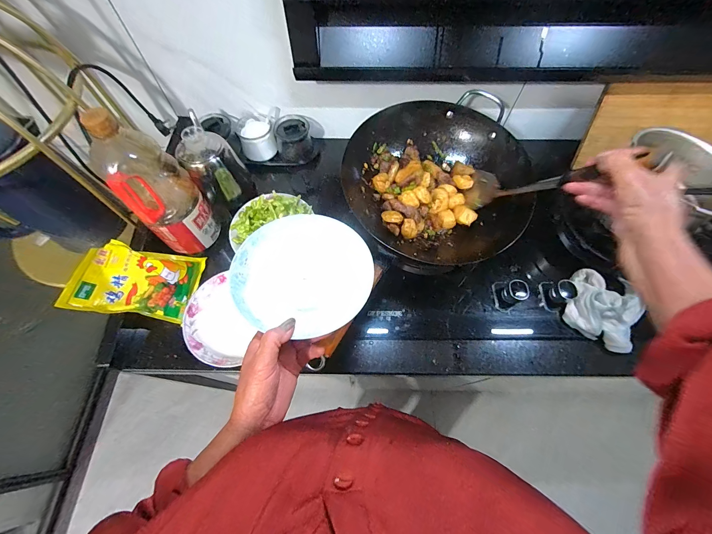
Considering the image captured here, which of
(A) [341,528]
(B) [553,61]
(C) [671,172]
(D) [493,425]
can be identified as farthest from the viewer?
(D) [493,425]

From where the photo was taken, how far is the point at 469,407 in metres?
1.185

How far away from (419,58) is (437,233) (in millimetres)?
321

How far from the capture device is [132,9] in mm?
552

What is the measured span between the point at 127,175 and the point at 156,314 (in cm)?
23.9

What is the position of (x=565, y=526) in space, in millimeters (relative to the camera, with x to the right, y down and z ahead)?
(123, 152, 177)

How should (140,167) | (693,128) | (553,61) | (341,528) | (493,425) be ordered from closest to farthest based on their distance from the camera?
(341,528) → (140,167) → (553,61) → (693,128) → (493,425)

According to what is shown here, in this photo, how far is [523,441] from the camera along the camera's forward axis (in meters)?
1.138

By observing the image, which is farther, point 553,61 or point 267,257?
point 553,61

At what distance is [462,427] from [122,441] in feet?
4.431

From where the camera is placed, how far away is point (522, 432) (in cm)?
114.3

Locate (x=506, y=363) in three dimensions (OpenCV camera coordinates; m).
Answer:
(0.270, 0.173, 0.542)

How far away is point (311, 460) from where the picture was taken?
0.718ft

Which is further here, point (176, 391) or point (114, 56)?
point (176, 391)

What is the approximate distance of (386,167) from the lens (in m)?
0.585

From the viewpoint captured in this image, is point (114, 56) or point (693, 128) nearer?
point (114, 56)

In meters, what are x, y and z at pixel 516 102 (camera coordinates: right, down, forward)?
(0.374, -0.383, 0.704)

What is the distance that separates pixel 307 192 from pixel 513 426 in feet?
3.782

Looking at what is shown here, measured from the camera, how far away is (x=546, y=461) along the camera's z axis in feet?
3.615

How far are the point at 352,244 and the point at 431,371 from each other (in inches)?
11.65

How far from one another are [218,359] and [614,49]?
90.4 cm

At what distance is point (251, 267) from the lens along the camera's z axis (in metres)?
0.382

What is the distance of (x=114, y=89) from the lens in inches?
23.44
